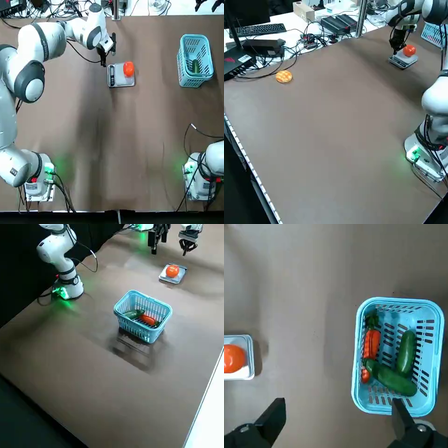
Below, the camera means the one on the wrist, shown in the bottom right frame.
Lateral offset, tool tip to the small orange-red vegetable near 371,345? To line the gripper up with the small orange-red vegetable near 371,345, it needs to move 7.2 centimetres right.
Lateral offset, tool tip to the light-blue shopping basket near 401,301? To line the gripper up with the light-blue shopping basket near 401,301, it needs to move 12.5 centimetres right.
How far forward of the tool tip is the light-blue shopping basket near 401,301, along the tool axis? Along where the gripper points, the separation between its tips and the light-blue shopping basket near 401,301 is 27.2 centimetres.
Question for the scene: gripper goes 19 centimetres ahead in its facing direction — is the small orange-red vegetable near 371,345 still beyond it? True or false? True.
